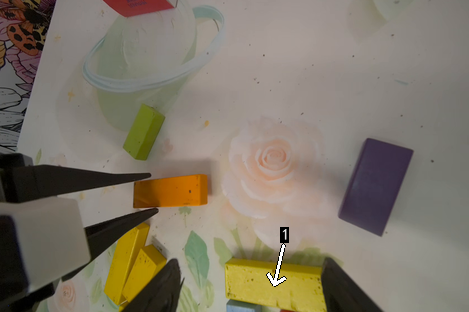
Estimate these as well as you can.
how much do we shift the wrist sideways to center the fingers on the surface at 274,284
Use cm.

1.9 centimeters right

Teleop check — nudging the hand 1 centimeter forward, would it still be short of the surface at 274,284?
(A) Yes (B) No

A

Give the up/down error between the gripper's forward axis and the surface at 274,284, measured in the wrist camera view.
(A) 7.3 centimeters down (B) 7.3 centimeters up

A

